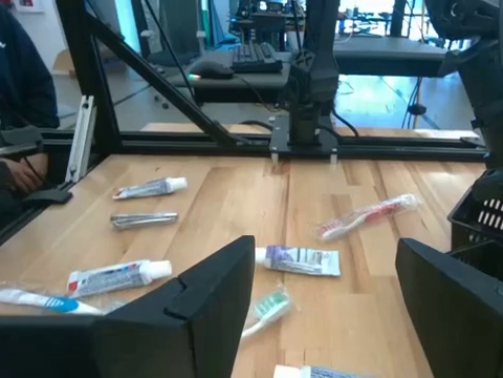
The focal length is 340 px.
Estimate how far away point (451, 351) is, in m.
0.076
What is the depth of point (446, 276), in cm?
7.7
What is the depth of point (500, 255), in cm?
33.3
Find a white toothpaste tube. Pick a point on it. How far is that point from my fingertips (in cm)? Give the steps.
Where the fingertips would meet: at (333, 249), depth ≈ 10.9 cm
White toothpaste tube: at (132, 274), depth ≈ 33.8 cm
Forward = object depth - fingertip depth = 33.8 - 10.9 = 22.9 cm
Right of the fingertips ≈ -17.8 cm
Down from the fingertips ≈ 6.5 cm
Distance = √(forward² + right² + down²) = √(22.9² + (-17.8)² + 6.5²) = 29.7 cm
